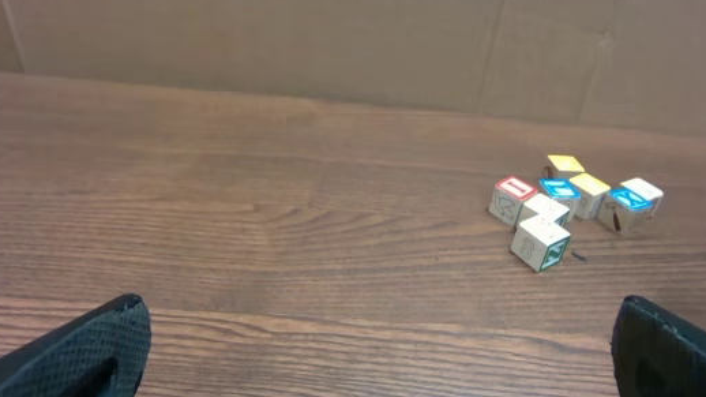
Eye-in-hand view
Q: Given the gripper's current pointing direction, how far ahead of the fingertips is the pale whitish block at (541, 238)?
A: 21.7 cm
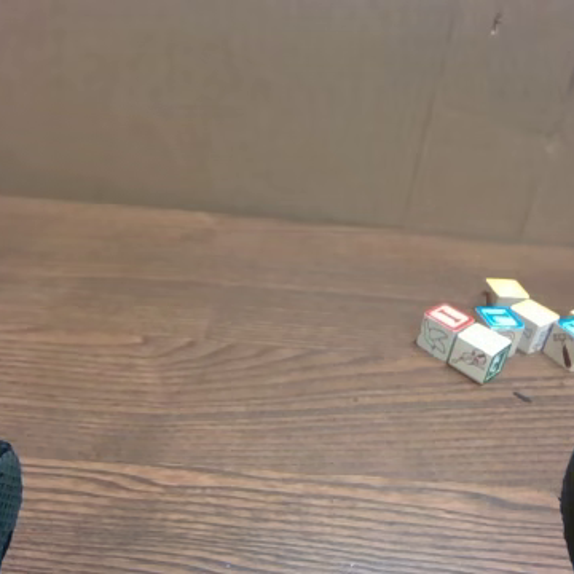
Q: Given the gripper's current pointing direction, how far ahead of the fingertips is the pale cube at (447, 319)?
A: 28.3 cm
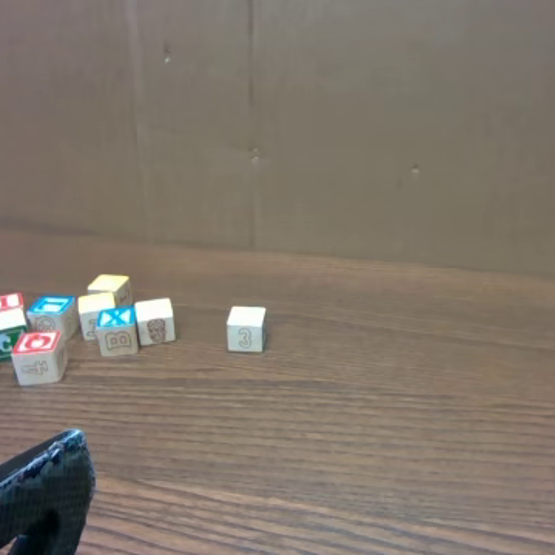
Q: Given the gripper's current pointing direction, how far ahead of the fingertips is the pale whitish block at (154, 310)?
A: 31.7 cm
